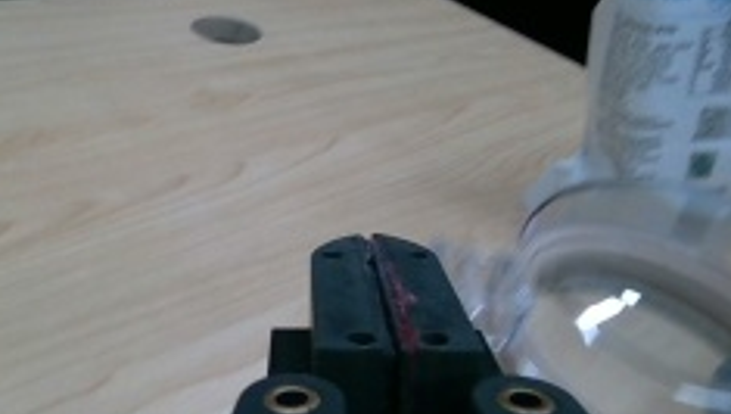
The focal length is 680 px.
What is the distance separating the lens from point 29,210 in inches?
10.82

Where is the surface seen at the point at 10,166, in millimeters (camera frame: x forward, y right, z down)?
(295, -162, -19)

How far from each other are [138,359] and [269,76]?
246mm

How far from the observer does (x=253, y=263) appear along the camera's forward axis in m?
0.281

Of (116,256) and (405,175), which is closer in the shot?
(116,256)

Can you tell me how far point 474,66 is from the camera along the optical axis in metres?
0.521

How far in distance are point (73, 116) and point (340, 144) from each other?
14.3 centimetres

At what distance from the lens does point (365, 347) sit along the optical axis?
7.9cm

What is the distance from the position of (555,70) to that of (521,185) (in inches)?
7.84

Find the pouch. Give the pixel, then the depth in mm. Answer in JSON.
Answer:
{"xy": [717, 35], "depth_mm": 266}

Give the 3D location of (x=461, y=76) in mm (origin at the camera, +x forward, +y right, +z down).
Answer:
(501, 68, -93)

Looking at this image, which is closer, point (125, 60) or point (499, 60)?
point (125, 60)

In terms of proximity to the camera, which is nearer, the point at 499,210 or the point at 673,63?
the point at 673,63

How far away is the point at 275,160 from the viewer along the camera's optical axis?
0.351 m

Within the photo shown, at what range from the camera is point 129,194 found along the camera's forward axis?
30.0 cm

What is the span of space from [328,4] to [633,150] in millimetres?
345

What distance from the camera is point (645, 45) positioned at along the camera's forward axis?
265 millimetres

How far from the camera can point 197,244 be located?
0.281 m
